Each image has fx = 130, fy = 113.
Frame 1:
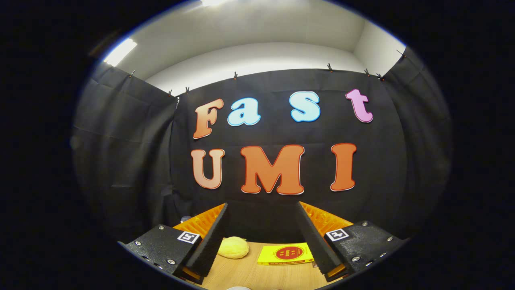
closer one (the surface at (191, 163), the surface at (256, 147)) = The surface at (256, 147).
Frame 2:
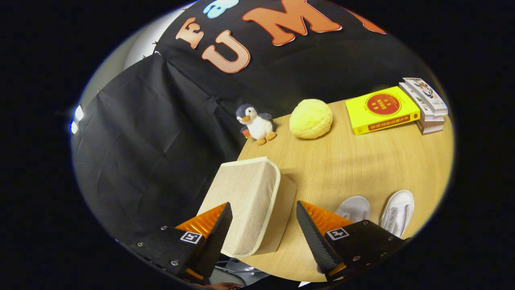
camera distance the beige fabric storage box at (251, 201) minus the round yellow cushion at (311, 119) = -185 mm.
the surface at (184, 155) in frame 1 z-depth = 927 mm.
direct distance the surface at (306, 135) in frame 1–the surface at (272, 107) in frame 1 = 287 mm.
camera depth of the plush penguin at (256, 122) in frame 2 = 592 mm.
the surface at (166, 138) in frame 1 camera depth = 932 mm.
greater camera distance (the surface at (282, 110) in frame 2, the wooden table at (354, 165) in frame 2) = The surface at (282, 110) in frame 2.
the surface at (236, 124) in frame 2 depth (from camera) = 1069 mm.
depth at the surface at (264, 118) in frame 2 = 589 mm.
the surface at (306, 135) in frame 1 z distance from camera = 702 mm.
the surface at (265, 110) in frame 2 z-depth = 855 mm.
